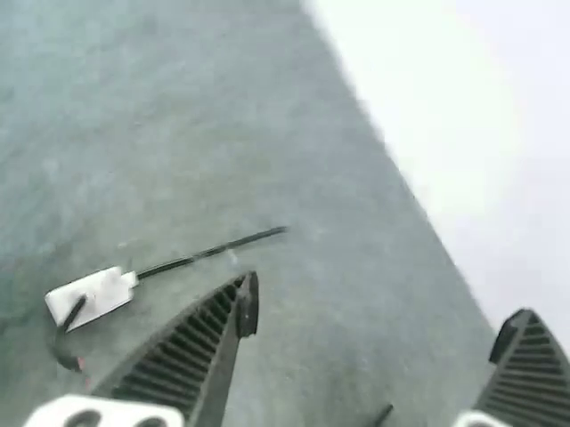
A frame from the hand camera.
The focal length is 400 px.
Operator: is point (431, 17) nearer to camera compared to point (125, 263)
Answer yes or no.
Robot: no
Operator: is point (26, 145) nearer to camera compared to point (346, 370)
Answer yes or no.
Robot: yes
Operator: is point (552, 157) nearer to camera compared to point (470, 379)
Answer yes or no.
Robot: yes
Operator: What depth would a depth sensor at the camera report for point (298, 83)?
Robot: Close to 0.428 m.
Operator: What's the distance between point (470, 379) and point (552, 157)?
Robot: Around 0.243 m.
Operator: Between point (431, 17) and point (346, 370), how far is it?
Robot: Straight line: 0.330 m.
